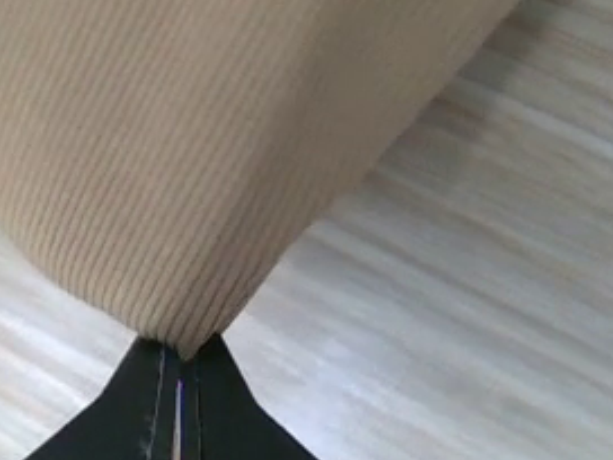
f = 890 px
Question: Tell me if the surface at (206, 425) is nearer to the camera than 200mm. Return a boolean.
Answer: true

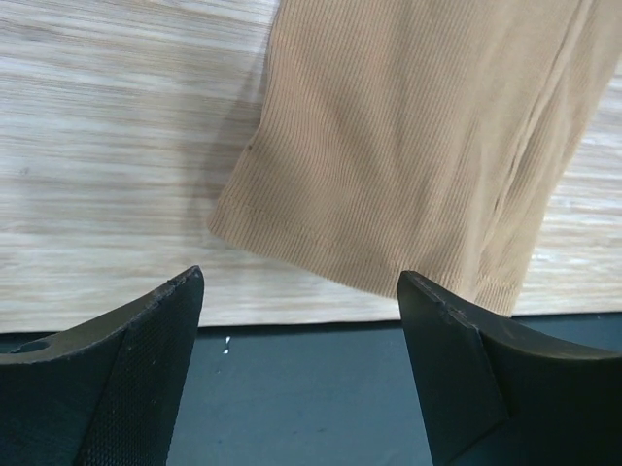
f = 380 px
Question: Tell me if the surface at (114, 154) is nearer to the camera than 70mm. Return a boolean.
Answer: false

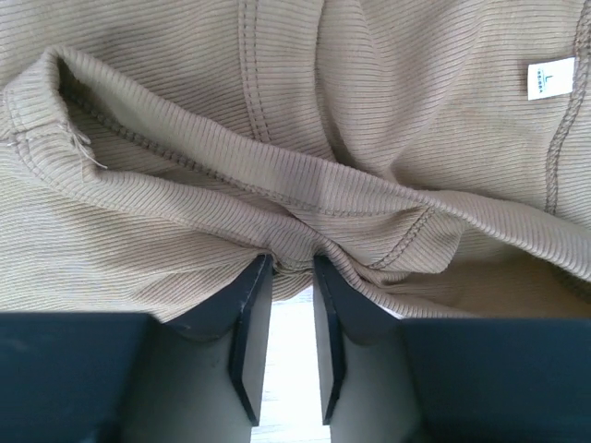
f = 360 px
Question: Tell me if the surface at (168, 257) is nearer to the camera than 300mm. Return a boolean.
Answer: true

